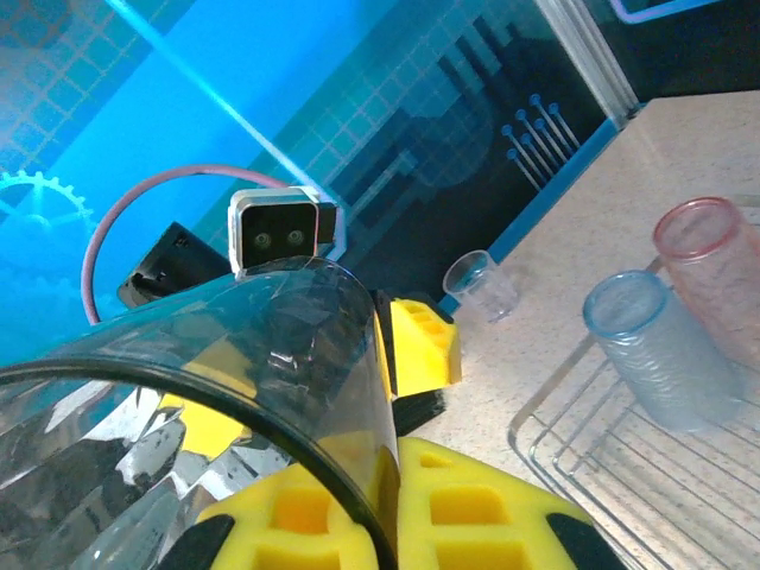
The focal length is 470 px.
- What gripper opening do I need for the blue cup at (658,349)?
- Close to 7.3 centimetres.
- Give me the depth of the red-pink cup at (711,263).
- Around 35.1 centimetres.
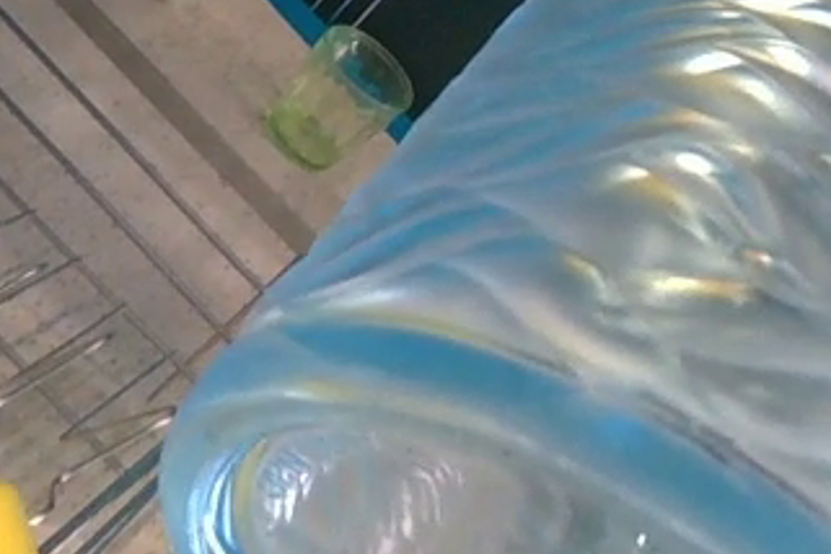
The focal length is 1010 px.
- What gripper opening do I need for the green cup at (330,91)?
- Close to 6.2 centimetres.
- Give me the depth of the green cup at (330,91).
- Around 65.7 centimetres.
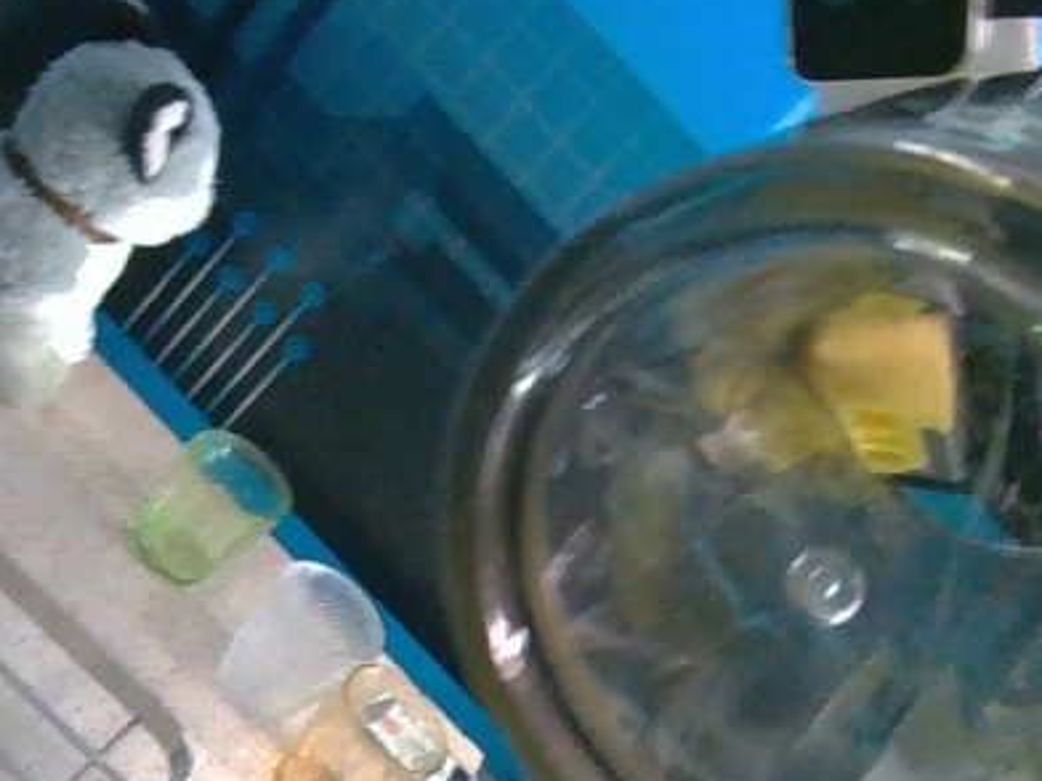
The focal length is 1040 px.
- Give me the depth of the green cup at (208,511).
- Around 62.3 centimetres.
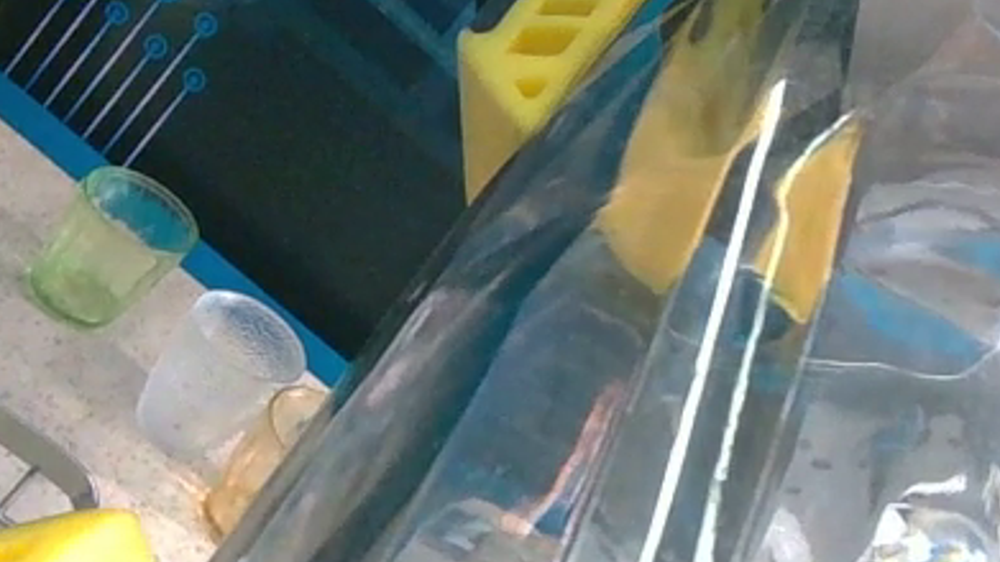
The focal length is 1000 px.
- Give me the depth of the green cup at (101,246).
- Around 58.2 centimetres.
